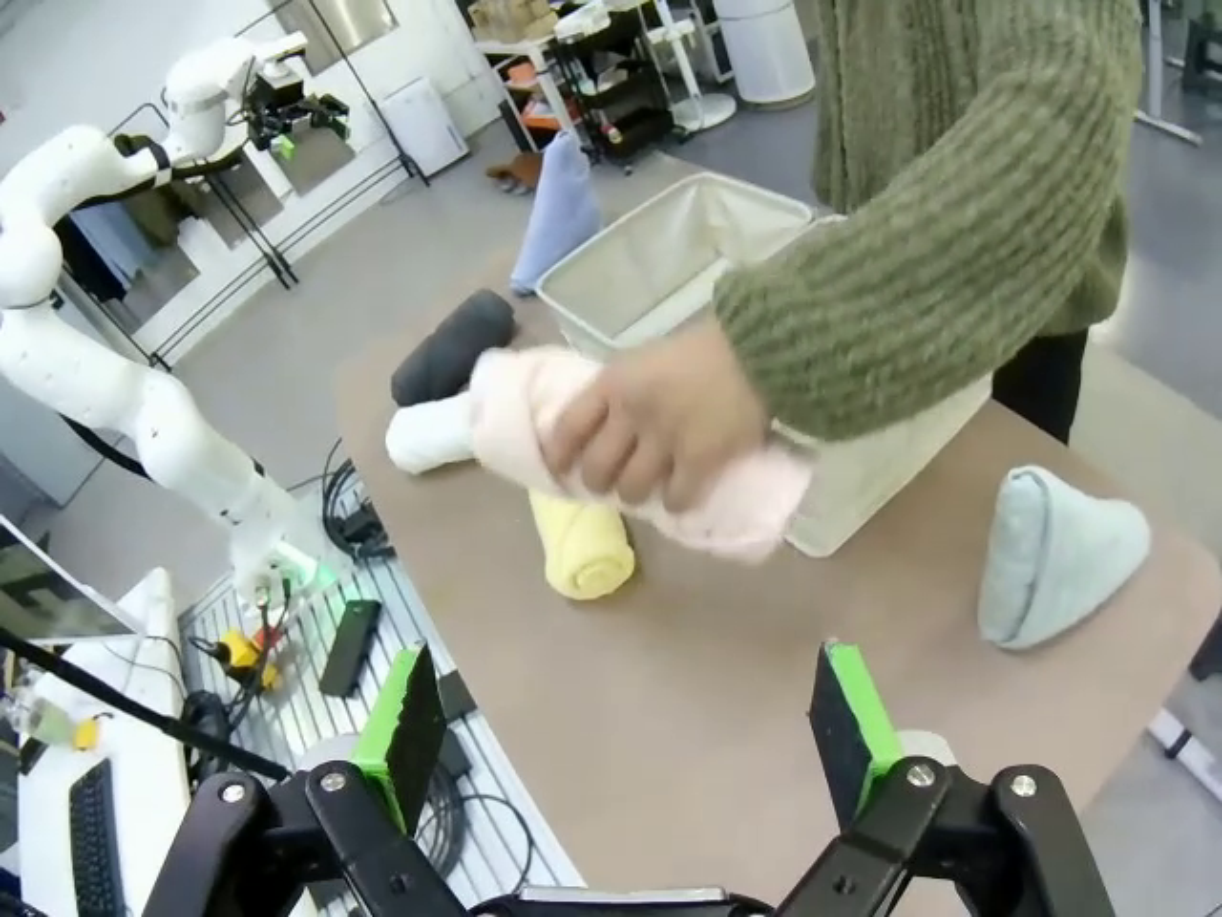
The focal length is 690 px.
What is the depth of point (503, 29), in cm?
283.4
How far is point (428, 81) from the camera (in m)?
3.507
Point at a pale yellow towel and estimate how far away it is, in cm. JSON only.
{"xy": [592, 562], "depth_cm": 62.7}
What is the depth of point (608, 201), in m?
2.943
